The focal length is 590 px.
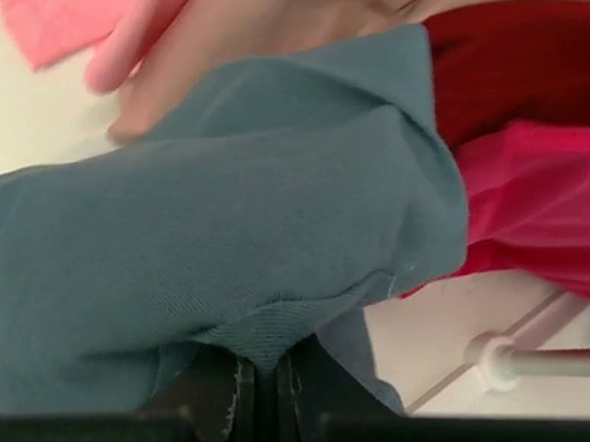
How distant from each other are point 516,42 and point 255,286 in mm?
236

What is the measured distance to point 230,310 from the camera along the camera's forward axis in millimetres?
103

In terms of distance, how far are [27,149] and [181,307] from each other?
1.405 ft

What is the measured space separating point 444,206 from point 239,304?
0.189ft

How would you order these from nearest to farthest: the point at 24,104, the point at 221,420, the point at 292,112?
1. the point at 221,420
2. the point at 292,112
3. the point at 24,104

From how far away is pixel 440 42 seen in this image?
0.304 m

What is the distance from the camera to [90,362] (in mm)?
114

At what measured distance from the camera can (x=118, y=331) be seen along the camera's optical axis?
0.108 meters

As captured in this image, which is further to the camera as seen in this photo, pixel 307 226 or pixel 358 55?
pixel 358 55

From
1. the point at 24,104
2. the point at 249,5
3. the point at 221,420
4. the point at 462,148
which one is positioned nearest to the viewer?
the point at 221,420

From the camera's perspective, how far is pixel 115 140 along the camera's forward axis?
376mm

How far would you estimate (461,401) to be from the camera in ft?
1.889

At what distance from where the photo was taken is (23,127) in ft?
1.564

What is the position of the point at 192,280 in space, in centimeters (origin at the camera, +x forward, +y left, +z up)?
(10.7, 1.9, -1.1)

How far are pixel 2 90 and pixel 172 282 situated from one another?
44.5 centimetres

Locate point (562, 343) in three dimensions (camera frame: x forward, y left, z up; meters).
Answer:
(0.659, -0.300, -0.137)

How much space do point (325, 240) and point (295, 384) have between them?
0.034 meters

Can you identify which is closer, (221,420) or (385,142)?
(221,420)

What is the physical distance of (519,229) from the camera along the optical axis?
0.370m

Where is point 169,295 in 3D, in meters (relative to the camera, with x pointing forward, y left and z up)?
(0.106, 0.023, -0.014)

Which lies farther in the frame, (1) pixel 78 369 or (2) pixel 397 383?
(2) pixel 397 383

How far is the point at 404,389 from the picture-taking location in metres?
0.572
